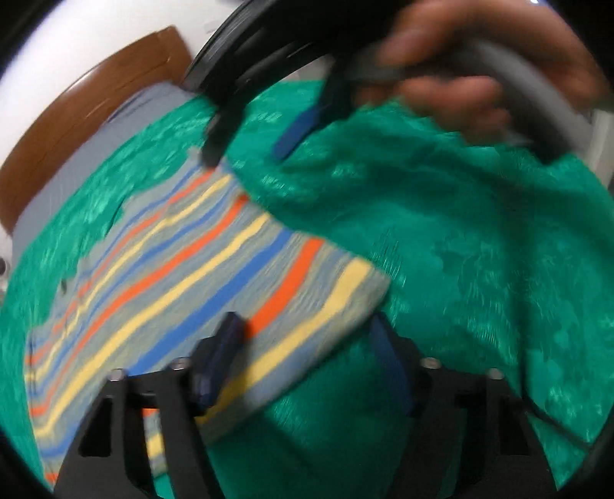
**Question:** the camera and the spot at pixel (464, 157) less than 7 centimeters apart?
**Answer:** No

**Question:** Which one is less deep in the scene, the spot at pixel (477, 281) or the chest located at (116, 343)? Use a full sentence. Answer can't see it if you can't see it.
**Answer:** can't see it

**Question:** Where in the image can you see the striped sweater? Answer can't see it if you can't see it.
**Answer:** (184, 276)

